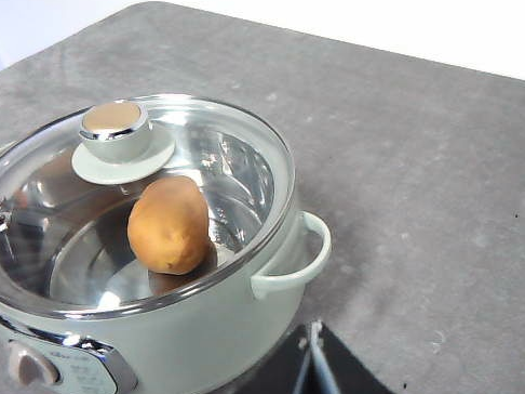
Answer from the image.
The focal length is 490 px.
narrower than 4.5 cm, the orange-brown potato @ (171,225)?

No.

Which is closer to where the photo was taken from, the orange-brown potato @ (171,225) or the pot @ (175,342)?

The nearer one is the pot.

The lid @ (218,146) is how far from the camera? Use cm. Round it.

Approximately 44 cm.

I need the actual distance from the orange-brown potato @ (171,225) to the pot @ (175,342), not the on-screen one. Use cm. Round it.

Somewhere around 11 cm.

